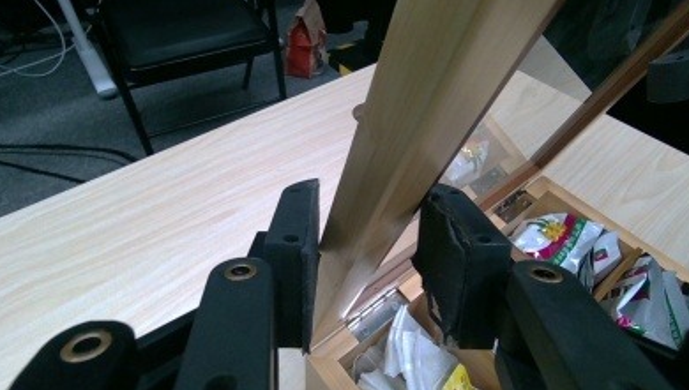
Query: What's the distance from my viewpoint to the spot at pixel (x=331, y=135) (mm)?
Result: 434 mm
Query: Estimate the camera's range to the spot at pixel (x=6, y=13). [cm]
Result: 158.1 cm
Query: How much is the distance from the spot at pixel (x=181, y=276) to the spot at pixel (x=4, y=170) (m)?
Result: 1.296 m
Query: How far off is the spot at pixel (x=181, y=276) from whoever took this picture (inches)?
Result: 12.0 in
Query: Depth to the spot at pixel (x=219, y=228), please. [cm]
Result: 33.7 cm
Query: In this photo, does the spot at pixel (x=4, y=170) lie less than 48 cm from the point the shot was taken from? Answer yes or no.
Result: no
